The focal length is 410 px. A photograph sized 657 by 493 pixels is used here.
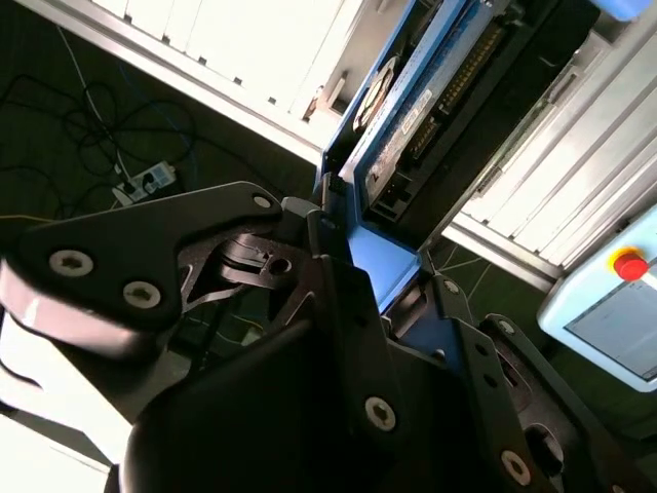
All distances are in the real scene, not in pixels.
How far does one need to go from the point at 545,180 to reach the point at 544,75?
0.380m

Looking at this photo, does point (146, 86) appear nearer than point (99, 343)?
No

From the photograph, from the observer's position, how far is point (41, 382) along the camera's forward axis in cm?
7.0

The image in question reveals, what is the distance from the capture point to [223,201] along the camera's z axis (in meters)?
0.102

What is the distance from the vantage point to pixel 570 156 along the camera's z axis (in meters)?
0.429

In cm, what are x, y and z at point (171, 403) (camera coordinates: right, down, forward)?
(-2.3, 2.3, 5.9)

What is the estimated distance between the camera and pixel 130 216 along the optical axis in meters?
0.083

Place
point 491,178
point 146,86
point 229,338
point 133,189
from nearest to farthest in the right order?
point 491,178 < point 146,86 < point 133,189 < point 229,338

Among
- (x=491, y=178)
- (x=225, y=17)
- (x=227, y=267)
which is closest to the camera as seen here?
(x=227, y=267)

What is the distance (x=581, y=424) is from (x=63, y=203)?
65.94 inches

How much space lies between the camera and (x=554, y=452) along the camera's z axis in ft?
0.321

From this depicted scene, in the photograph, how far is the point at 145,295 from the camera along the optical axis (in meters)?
0.071

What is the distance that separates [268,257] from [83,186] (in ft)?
5.057

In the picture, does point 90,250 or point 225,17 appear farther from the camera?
point 225,17

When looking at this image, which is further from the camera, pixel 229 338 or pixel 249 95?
pixel 229 338

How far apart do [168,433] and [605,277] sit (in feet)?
1.728

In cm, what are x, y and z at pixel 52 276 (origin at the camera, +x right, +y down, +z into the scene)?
(-4.4, 0.5, 6.4)

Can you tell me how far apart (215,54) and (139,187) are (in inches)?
43.87

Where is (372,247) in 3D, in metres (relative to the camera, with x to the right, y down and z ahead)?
(0.015, 0.001, 0.135)

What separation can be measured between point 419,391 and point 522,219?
44.0cm

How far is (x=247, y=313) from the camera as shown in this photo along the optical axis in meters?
1.574

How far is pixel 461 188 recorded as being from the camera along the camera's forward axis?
5.03 inches

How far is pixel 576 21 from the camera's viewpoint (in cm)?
10.5
